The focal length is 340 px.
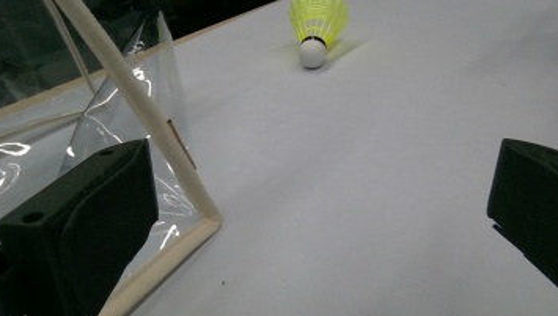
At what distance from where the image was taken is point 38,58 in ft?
0.910

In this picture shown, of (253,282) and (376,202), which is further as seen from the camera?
(376,202)

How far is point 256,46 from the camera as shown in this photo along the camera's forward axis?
0.408m

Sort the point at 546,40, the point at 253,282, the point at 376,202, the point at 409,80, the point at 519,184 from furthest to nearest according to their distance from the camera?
the point at 546,40
the point at 409,80
the point at 376,202
the point at 253,282
the point at 519,184

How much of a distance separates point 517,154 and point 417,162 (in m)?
0.141

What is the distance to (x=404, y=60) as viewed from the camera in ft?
1.043

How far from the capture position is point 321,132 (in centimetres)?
23.8

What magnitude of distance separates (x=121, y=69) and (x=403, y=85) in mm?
216

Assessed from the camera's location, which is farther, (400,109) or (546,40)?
(546,40)

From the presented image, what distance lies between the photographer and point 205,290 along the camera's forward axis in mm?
151

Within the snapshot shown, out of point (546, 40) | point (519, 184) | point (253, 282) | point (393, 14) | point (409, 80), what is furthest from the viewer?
point (393, 14)

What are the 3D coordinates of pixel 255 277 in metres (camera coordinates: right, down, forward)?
(-0.010, 0.053, 0.152)

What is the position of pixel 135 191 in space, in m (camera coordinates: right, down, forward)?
(-0.034, 0.008, 0.083)

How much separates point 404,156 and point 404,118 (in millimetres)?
46

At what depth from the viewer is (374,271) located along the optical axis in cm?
14.5

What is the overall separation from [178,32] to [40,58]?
1.080 m

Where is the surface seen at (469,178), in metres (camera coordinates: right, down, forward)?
(0.104, 0.011, 0.181)

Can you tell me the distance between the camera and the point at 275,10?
533mm

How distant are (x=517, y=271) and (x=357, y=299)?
6.7cm

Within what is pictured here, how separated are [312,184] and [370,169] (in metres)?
0.036

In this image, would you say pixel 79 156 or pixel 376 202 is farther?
pixel 79 156

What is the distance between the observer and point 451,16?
406 mm

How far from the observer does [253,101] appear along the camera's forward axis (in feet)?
0.956
